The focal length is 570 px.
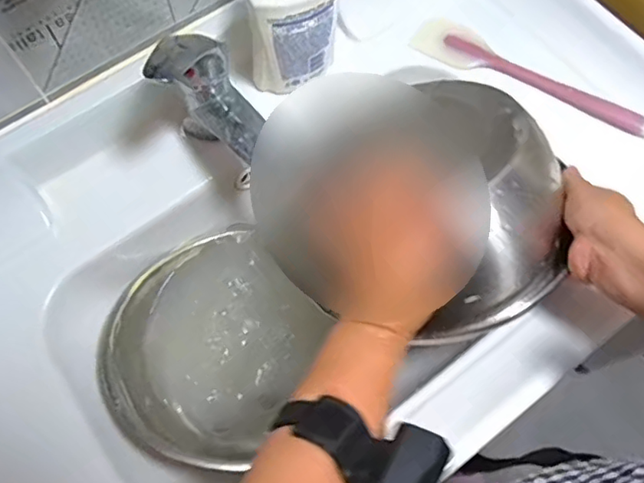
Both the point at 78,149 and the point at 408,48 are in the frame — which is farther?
the point at 408,48

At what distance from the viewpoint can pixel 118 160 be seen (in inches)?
22.89

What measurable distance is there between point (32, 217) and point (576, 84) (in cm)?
59.0

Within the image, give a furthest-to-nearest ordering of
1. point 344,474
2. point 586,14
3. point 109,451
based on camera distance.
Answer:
point 586,14
point 109,451
point 344,474

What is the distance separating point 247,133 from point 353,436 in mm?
275

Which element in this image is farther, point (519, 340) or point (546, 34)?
point (546, 34)

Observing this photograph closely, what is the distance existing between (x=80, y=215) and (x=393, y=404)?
1.181 feet

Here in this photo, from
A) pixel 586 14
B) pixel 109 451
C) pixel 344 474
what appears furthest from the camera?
pixel 586 14

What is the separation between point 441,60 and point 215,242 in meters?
0.320

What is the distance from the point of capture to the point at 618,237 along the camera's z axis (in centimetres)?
43.0

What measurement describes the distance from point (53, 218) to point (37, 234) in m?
0.021

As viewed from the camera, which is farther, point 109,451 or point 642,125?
point 642,125

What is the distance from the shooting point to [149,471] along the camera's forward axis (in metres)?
0.493

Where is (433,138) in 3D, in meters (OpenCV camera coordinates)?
(0.104, -0.096, 0.534)

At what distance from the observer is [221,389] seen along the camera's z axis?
1.853 ft

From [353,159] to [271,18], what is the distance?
0.517 feet

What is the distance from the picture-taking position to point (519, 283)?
476 mm

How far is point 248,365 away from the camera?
57.4cm

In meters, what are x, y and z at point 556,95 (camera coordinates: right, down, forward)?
(0.252, -0.157, 0.618)

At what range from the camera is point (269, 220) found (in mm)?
620

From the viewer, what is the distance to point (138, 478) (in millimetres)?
487

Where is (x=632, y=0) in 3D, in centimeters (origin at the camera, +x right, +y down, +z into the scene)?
(34.8, -27.1, 64.6)

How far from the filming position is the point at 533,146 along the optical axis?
484mm
